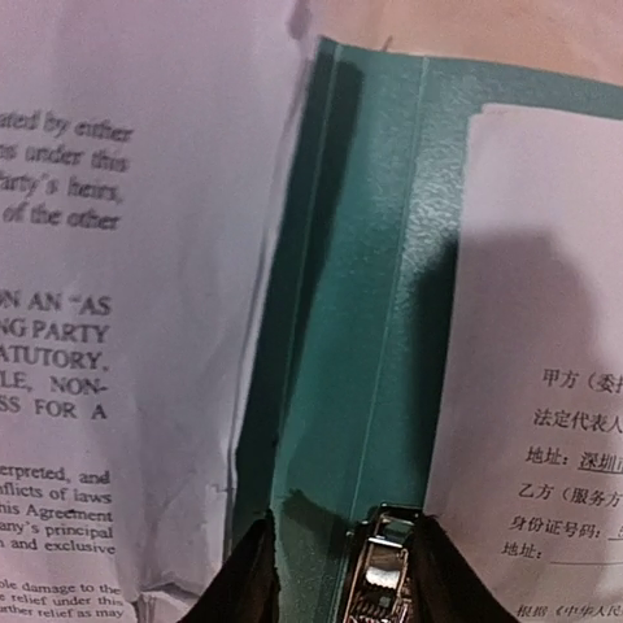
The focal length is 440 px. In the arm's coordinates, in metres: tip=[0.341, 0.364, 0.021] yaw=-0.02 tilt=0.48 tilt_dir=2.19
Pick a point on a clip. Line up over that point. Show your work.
Clip: at (378, 571)
Spot straight below the gripper: (351, 524)
Offset right in the picture ≈ 0.007 m
Offset up in the picture ≈ -0.013 m
Picture right, in the arm's axes = (cos(yaw), sin(yaw)) = (cos(-0.02), sin(-0.02)) = (1.000, -0.020)
Picture up, in the arm's axes = (-sin(yaw), cos(yaw)) = (0.020, 1.000)
Move = offset right × picture right + offset up × picture up = 0.007 × (1.000, -0.020) + (-0.013) × (0.020, 1.000) = (0.007, -0.013) m
Goal = tip + move = (0.341, 0.364) + (0.007, -0.013) = (0.348, 0.351) m
Distance to move = √(0.007² + (-0.013)²) = 0.015 m
Already lined up (within 0.02 m)? 0.015 < 0.02, so yes
